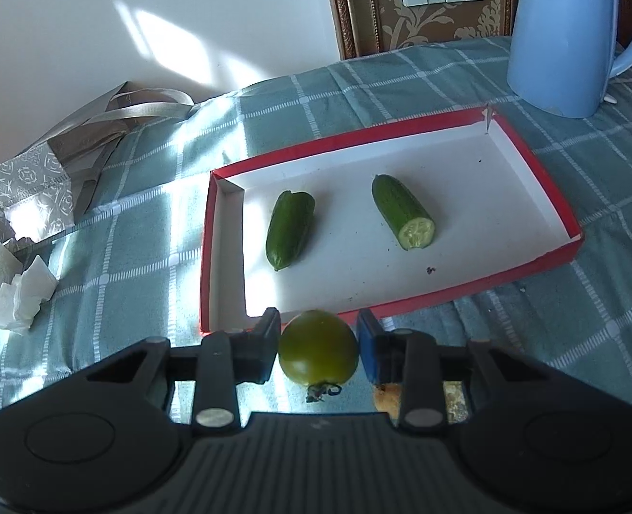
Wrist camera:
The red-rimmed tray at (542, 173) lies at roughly 0.272 m from the camera.
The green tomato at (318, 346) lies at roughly 0.133 m from the camera.
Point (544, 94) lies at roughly 0.355 m from the camera.
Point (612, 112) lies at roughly 0.347 m from the camera.
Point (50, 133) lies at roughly 0.478 m from the camera.
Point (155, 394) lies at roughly 0.075 m from the camera.
